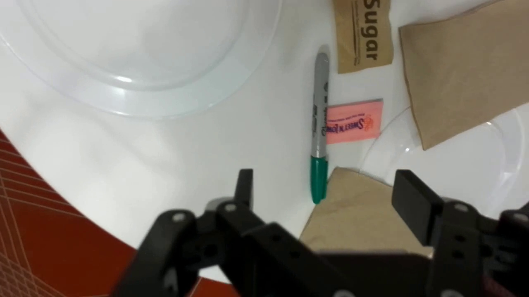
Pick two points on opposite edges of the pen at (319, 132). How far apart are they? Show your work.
True size ≈ 13.7 cm
Endpoints: (317, 203), (323, 53)
Size in the image = √((323 - 317)² + (203 - 53)²) = 150 px
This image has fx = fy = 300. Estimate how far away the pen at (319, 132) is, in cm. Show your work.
Distance = focal length · true size / size in the image = 300 · 13.7 / 150 = 27.4 cm
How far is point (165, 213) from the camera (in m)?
0.112
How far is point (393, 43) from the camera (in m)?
0.245
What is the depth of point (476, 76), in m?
0.268
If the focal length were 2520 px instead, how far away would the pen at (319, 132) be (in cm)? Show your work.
Distance = focal length · true size / size in the image = 2520 · 13.7 / 150 = 230.2 cm
